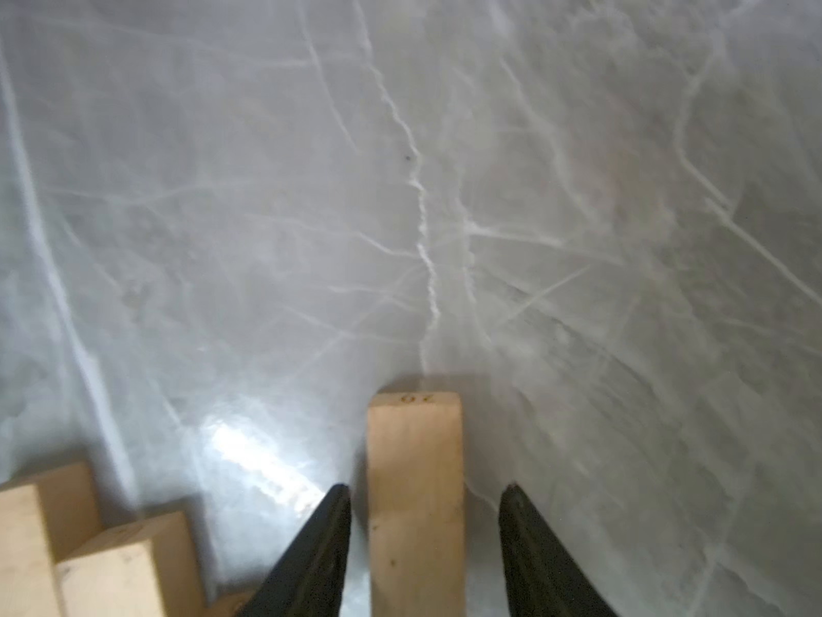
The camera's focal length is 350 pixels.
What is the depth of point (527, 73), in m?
0.103
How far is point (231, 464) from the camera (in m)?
0.102
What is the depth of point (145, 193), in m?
0.103
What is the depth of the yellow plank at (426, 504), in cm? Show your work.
Actual span ≈ 2.3 cm
Opposite edges: (369, 505), (463, 504)
Span in pixels = √((463 − 369)² + (505 − 504)²) = 94 px
Depth = focal length × actual span / span in pixels = 350 × 2.3 / 94 = 8.6 cm
